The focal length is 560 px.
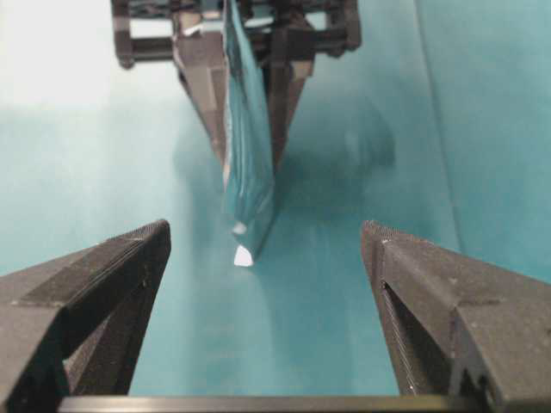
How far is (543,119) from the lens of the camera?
17.19 inches

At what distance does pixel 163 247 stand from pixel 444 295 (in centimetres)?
7.9

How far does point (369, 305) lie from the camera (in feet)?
1.234

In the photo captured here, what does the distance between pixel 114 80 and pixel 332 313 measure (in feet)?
0.776

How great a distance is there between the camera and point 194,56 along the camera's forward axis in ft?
1.055

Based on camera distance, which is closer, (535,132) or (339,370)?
(339,370)

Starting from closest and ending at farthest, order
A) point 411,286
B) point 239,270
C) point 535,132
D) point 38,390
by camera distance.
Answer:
point 38,390 < point 411,286 < point 239,270 < point 535,132

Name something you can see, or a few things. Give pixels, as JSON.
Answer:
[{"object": "bag", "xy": [248, 172]}]

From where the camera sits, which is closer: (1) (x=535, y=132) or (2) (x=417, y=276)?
(2) (x=417, y=276)

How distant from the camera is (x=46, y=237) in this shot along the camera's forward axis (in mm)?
378

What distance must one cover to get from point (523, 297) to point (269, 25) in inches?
10.74

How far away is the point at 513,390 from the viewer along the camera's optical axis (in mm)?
77

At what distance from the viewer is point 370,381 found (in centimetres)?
35.9

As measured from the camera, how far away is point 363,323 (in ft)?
1.219

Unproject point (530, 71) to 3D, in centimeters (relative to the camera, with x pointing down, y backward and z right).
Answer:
(-11.5, -45.0, 20.8)

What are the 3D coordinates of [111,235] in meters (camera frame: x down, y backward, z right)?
(0.014, -0.381, -0.109)

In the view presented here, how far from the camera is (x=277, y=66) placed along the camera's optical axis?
0.325m

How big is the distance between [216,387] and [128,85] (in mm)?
229
